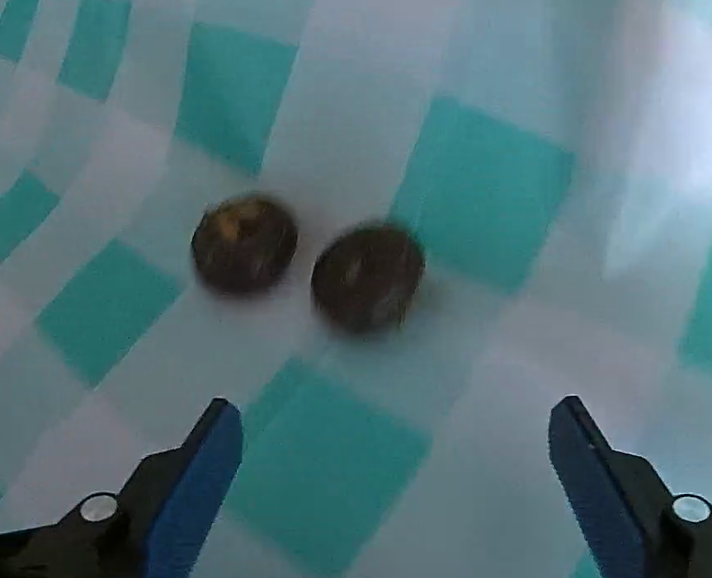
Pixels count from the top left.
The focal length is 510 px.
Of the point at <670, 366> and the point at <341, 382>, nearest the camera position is the point at <670, 366>.
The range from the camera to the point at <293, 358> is 7.1 inches.
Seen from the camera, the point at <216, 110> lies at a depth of 8.4 inches.
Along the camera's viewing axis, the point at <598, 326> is 6.1 inches out.
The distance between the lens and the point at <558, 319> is 6.4 inches.
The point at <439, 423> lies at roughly 6.2 inches from the camera.
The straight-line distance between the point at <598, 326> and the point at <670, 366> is 1.1 inches.
